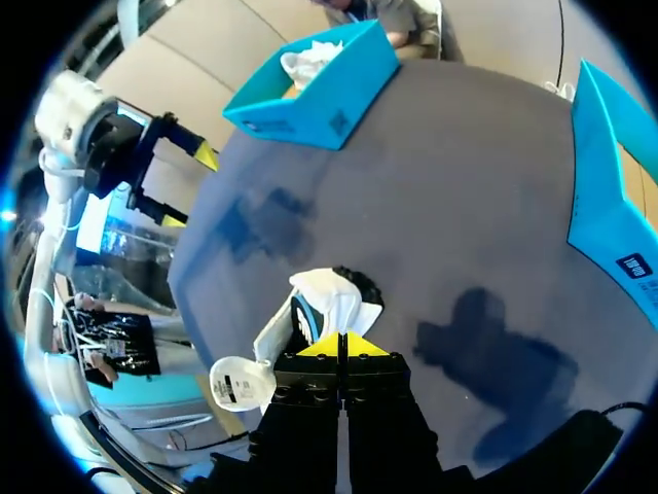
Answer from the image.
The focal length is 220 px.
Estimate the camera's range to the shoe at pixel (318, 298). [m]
0.204 m.

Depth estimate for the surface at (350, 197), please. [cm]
34.3 cm.

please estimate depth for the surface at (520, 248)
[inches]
8.2 in.

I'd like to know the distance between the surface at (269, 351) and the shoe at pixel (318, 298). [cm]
10.5 cm.

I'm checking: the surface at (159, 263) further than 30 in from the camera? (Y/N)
Y.

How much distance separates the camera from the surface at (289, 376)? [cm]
7.1 cm.

